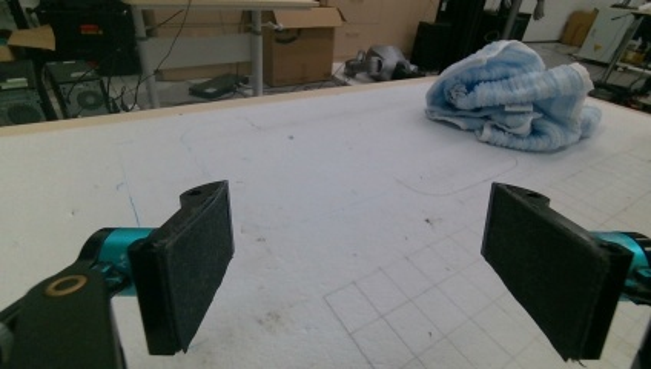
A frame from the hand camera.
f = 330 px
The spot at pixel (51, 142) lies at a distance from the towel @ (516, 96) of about 43.0 cm.
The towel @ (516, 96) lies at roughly 33.5 cm from the camera.
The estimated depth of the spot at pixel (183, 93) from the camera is 211.1 cm.
